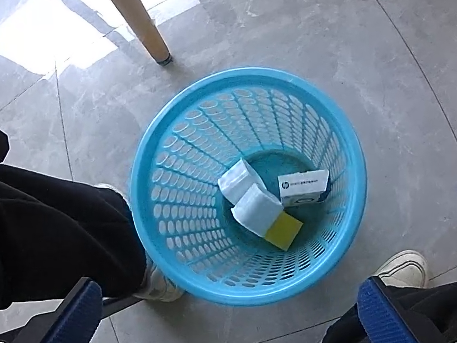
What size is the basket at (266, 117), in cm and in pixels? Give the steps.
True size ~ 26.9 cm
Opposite edges: (248, 68), (248, 304)
Size in the image = 304 - 68 = 236 px
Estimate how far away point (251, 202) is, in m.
0.520
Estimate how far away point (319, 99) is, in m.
0.361
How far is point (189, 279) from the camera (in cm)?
37.6
